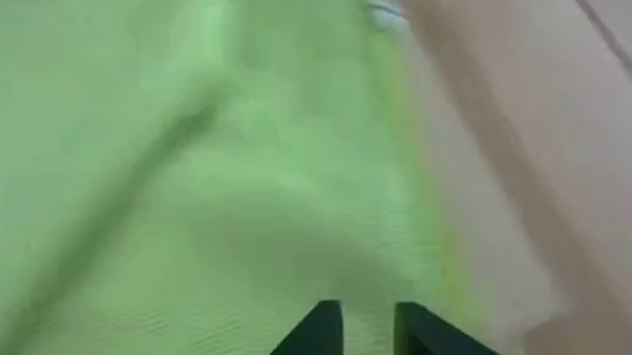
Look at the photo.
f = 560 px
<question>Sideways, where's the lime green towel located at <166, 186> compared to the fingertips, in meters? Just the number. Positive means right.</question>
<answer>-0.059</answer>
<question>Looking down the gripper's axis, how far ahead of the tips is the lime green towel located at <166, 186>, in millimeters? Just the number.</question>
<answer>62</answer>
